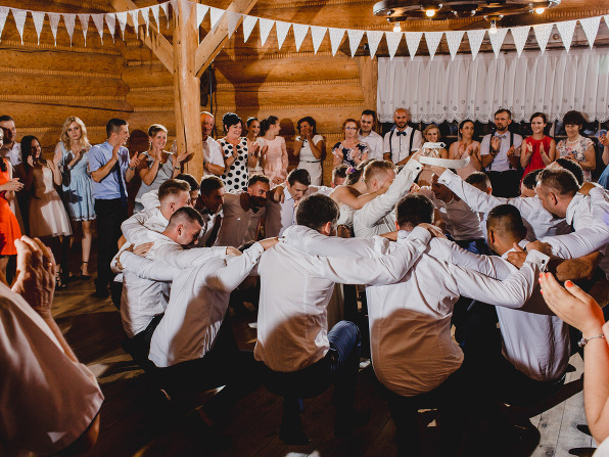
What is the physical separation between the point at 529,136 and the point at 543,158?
416 mm

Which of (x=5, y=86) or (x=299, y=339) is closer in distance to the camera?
(x=299, y=339)

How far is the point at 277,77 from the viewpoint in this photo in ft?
25.7

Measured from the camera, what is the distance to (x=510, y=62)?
22.3ft

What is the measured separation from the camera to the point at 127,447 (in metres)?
2.70

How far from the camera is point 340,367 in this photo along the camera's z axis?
8.70 feet

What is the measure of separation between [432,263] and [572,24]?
4131mm

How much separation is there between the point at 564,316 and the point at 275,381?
1534 millimetres

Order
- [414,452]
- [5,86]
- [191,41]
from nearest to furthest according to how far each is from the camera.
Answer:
[414,452]
[191,41]
[5,86]

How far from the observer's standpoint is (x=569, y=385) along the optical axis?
10.4 feet

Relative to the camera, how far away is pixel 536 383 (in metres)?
2.49

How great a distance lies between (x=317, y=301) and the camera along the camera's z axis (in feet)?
8.39

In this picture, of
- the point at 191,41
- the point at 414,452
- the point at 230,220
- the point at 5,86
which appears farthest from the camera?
the point at 5,86

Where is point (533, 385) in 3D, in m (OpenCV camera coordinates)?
(1.01, 0.69, 2.49)

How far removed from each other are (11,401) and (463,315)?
10.2 ft

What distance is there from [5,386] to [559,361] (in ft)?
7.68

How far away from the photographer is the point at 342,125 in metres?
7.66

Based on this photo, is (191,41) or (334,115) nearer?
(191,41)

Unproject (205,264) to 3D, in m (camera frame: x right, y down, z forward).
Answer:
(-0.46, 0.17, 2.62)

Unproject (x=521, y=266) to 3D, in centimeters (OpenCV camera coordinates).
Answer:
(98, 17, 253)

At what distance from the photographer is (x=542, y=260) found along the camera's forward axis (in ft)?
8.06

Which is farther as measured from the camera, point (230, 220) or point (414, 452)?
point (230, 220)

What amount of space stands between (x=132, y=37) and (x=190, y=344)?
674 cm
